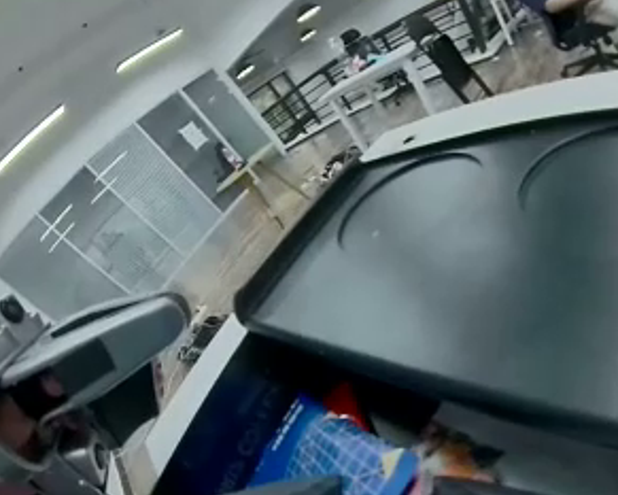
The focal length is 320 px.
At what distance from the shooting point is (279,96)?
218.34 inches

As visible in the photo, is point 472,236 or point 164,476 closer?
point 472,236

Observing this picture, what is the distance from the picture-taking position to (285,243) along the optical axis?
19.5 centimetres

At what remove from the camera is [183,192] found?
533.0 centimetres

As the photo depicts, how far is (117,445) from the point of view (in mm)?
194

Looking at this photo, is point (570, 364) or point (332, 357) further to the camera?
point (332, 357)

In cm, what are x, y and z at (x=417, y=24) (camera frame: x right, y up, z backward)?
(66.9, 161.5, -205.1)

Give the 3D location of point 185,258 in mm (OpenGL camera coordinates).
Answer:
(-1965, -128, -5210)

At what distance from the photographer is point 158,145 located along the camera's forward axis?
522.8 cm

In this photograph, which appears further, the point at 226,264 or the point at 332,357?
the point at 226,264

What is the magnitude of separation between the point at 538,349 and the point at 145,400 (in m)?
0.23

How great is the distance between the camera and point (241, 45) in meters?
5.23

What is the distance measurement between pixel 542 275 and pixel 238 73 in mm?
6405

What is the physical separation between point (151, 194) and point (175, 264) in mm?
1151

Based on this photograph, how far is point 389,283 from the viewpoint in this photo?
11.6 cm

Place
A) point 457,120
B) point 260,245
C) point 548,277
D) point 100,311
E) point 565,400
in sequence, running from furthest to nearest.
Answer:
point 260,245 > point 457,120 > point 100,311 > point 548,277 > point 565,400

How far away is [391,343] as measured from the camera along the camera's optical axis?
0.305ft

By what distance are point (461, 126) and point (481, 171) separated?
1.009ft

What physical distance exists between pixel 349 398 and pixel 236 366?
0.214 feet

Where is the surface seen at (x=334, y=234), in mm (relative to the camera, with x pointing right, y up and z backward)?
(14, 7, -180)

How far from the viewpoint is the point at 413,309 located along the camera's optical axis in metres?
0.10

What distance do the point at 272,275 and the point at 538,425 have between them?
0.15 m

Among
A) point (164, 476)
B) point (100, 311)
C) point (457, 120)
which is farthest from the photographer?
point (457, 120)
